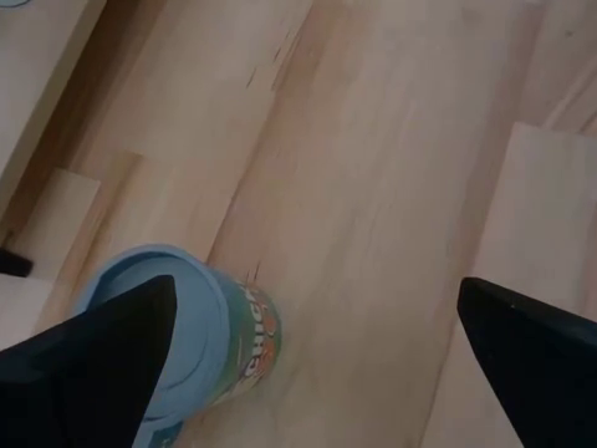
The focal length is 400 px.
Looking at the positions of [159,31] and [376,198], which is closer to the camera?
[376,198]

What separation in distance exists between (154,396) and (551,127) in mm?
231

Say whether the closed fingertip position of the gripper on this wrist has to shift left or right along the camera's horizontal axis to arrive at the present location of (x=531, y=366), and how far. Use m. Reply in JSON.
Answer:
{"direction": "right", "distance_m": 0.039}

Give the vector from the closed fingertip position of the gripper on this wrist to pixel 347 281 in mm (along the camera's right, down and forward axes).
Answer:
(19, 10, 106)

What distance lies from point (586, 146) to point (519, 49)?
67 millimetres

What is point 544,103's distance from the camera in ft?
0.728

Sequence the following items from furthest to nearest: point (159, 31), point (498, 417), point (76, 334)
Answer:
1. point (159, 31)
2. point (498, 417)
3. point (76, 334)

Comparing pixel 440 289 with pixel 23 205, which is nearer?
pixel 440 289

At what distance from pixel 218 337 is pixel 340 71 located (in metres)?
0.181

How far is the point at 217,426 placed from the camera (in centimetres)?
20.7

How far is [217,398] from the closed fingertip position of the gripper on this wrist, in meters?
0.065

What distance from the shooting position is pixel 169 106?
0.865ft

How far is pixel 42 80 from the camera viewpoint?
233 millimetres

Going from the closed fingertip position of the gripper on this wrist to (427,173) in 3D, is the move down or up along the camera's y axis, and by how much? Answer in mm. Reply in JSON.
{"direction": "up", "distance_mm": 48}

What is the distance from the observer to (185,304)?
0.145 metres

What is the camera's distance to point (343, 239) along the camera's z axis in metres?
0.221

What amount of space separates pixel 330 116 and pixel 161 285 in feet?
0.572

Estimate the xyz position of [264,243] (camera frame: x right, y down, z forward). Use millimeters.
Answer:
(-20, 11, 229)

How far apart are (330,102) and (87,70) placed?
0.586 ft

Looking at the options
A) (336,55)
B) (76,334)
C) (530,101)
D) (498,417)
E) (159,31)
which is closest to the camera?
(76,334)

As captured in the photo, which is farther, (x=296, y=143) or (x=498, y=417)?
(x=296, y=143)

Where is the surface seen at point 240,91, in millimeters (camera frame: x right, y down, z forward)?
(-37, -85, 257)

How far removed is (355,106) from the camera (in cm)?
24.1

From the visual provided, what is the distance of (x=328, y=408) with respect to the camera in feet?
0.659

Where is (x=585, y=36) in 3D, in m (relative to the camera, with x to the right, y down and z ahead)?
(0.160, -0.105, 0.228)

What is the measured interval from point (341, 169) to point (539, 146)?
4.15 inches

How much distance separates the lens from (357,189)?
0.746 ft
